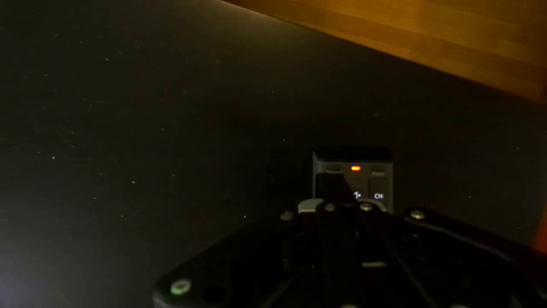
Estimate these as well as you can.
Estimate the camera's range to pixel (154, 51). Roughly is fine.
19 centimeters

How far into the scene is pixel (62, 58), counting from the camera? Roughly is fine.
19 centimeters

From where this photo was taken, how far away is pixel (104, 197)? Roughly is fine.
20 centimeters

So how far away from us is pixel (518, 183) in this picture? Roughly is fine.
20 centimeters

For the log: distance between pixel (237, 122) and pixel (62, 58)? Roughly is fine.
11 centimeters

Find the real distance, not the image one, between pixel (251, 84) and pixel (154, 51). Roughly is fine.
6 centimeters

Estimate the camera's range to pixel (237, 122). Roughly is fine.
19 centimeters

